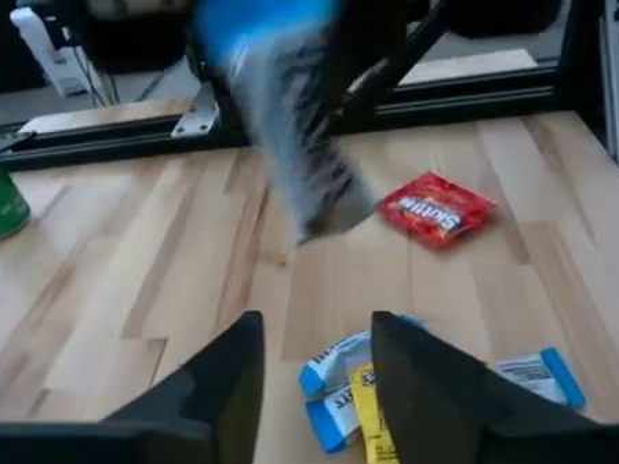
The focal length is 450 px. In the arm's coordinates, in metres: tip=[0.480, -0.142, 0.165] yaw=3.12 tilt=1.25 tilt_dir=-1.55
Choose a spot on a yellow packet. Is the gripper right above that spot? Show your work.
Yellow packet: pixel (382, 463)
Going straight down, the gripper lands: below the image
Offset right in the image ≈ 0.021 m
Offset up in the image ≈ 0.033 m
Image right, in the arm's axes = (cos(yaw), sin(yaw)) = (cos(3.12), sin(3.12)) = (-1.000, 0.022)
Image up, in the arm's axes = (-sin(yaw), cos(yaw)) = (-0.022, -1.000)
Move = offset right * image right + offset up * image up = 0.021 * (-1.000, 0.022) + 0.033 * (-0.022, -1.000) = (-0.022, -0.033) m
Goal = tip + move = (0.480, -0.142) + (-0.022, -0.033) = (0.458, -0.175) m
Length of the move = sqrt((-0.022)^2 + (-0.033)^2) = 0.040 m
Lined up (within 0.02 m)? 0.040 >= 0.02, so no
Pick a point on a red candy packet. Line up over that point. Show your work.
Red candy packet: pixel (432, 208)
Going straight down, the gripper lands: below the image
Offset right in the image ≈ 0.100 m
Offset up in the image ≈ 0.238 m
Image right, in the arm's axes = (cos(yaw), sin(yaw)) = (cos(3.12), sin(3.12)) = (-1.000, 0.022)
Image up, in the arm's axes = (-sin(yaw), cos(yaw)) = (-0.022, -1.000)
Move = offset right * image right + offset up * image up = 0.100 * (-1.000, 0.022) + 0.238 * (-0.022, -1.000) = (-0.105, -0.236) m
Goal = tip + move = (0.480, -0.142) + (-0.105, -0.236) = (0.375, -0.378) m
Length of the move = sqrt((-0.105)^2 + (-0.236)^2) = 0.258 m
Already lined up (within 0.02 m)? 0.258 >= 0.02, so no
